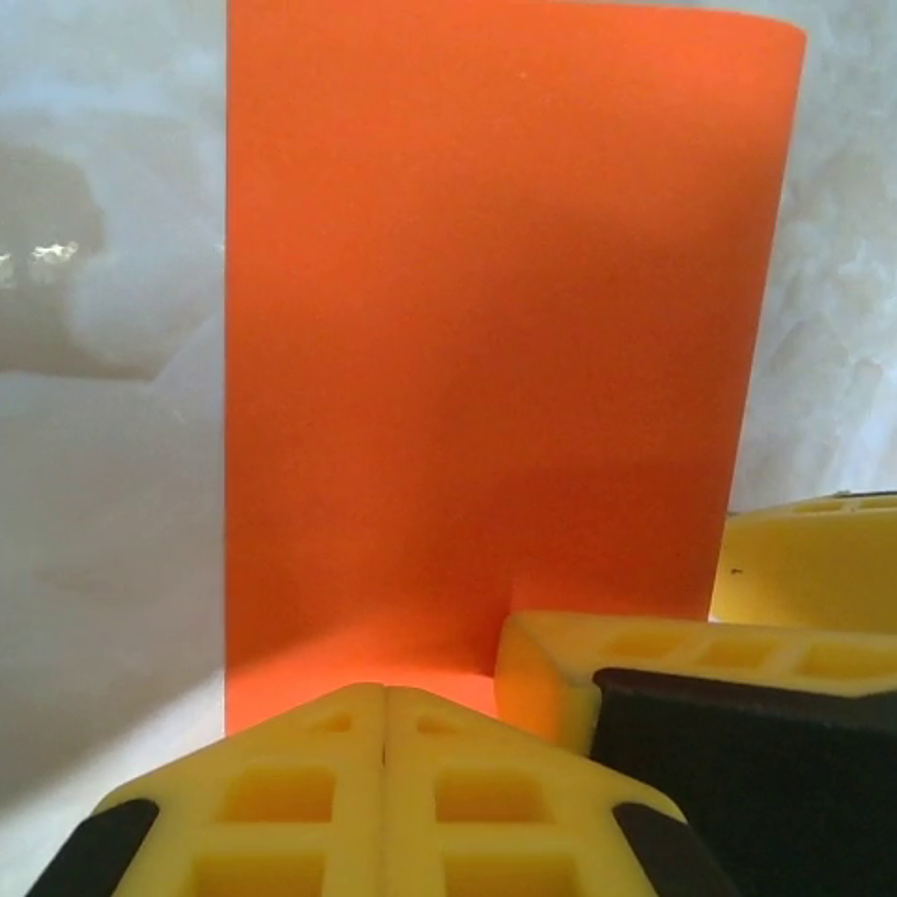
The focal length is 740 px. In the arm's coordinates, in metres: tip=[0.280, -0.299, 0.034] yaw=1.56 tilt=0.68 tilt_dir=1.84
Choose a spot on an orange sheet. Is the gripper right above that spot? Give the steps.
Orange sheet: pixel (501, 206)
Spot straight below the gripper: (307, 659)
Gap right in the image ≈ 0.035 m
Gap up in the image ≈ 0.064 m
Image right, in the arm's axes = (cos(yaw), sin(yaw)) = (cos(1.56), sin(1.56)) = (0.011, 1.000)
Image up, in the arm's axes = (-sin(yaw), cos(yaw)) = (-1.000, 0.011)
Move = gap right × image right + gap up × image up = 0.035 × (0.011, 1.000) + 0.064 × (-1.000, 0.011) = (-0.064, 0.036) m
Goal = tip + move = (0.280, -0.299) + (-0.064, 0.036) = (0.216, -0.263) m
Distance to move = √((-0.064)² + 0.036²) = 0.073 m
Lined up (within 0.02 m)? 0.073 ≥ 0.02, so no
